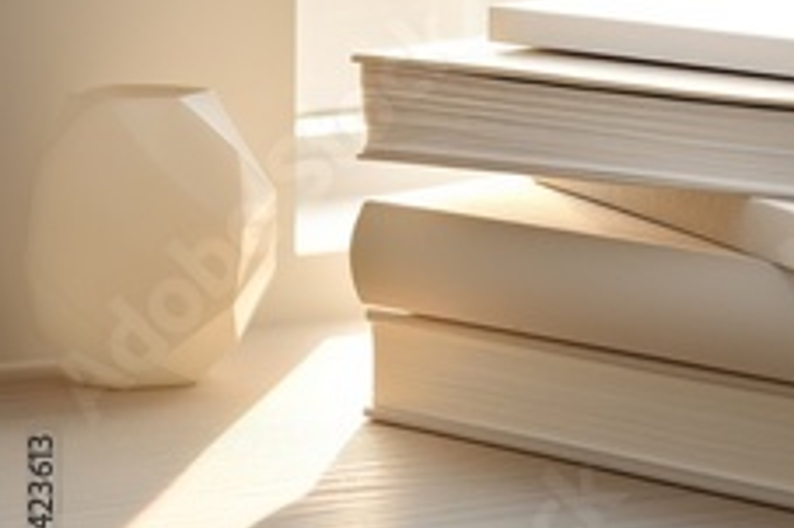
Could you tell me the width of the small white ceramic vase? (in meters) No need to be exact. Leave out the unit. 0.1
